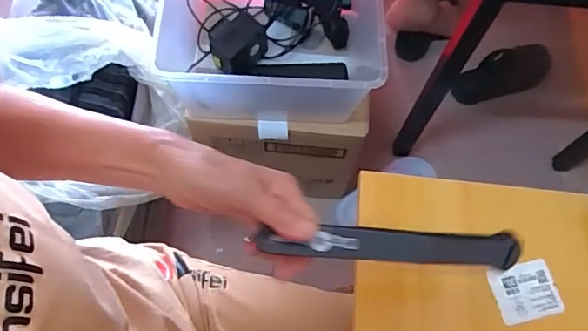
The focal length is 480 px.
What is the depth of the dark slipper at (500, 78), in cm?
113.4
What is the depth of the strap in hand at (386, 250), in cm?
33.3
